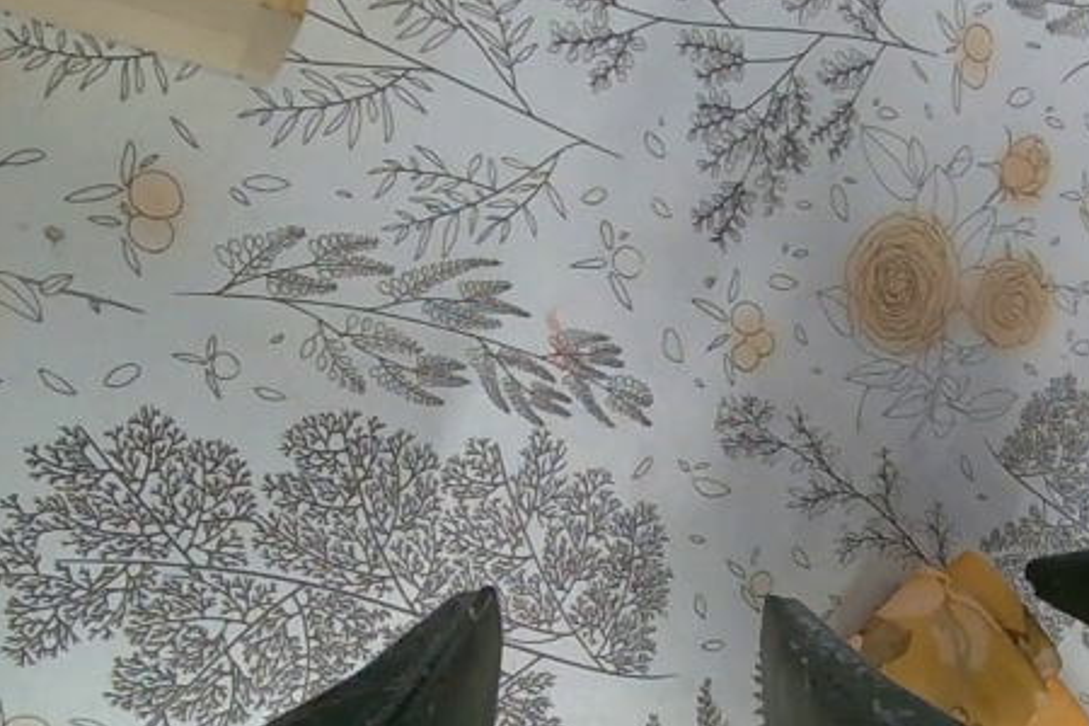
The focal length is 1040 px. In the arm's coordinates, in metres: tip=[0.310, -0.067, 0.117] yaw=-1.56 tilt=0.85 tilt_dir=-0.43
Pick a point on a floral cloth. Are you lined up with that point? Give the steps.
Floral cloth: at (758, 243)
Spot straight below the gripper: (430, 512)
Gap right in the picture ≈ 0.087 m
Gap up in the picture ≈ 0.066 m
Picture right, in the arm's axes = (cos(yaw), sin(yaw)) = (cos(-1.56), sin(-1.56)) = (0.011, -1.000)
Picture up, in the arm's axes = (-sin(yaw), cos(yaw)) = (1.000, 0.011)
Move = gap right × picture right + gap up × picture up = 0.087 × (0.011, -1.000) + 0.066 × (1.000, 0.011) = (0.067, -0.086) m
Goal = tip + move = (0.310, -0.067) + (0.067, -0.086) = (0.377, -0.153) m
Distance to move = √(0.067² + (-0.086)²) = 0.109 m
Lined up (within 0.02 m)? 0.109 ≥ 0.02, so no
